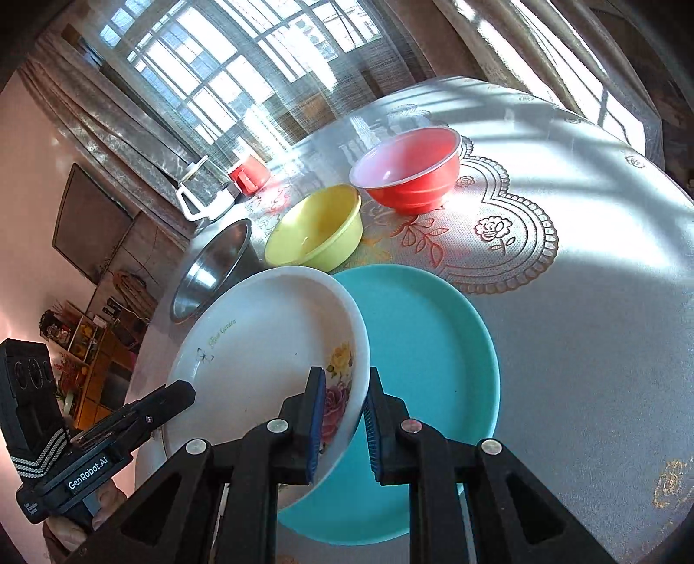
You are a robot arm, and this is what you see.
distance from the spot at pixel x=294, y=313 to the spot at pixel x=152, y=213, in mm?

That's roughly 1384 millimeters.

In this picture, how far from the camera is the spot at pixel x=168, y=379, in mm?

161 millimeters from the camera.

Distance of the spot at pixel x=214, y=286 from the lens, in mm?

Maybe 380 millimeters.

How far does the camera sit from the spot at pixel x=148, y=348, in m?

0.480 meters, roughly.

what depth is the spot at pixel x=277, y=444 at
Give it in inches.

I'd say 2.8 inches.

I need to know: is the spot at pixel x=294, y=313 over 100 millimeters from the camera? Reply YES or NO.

YES

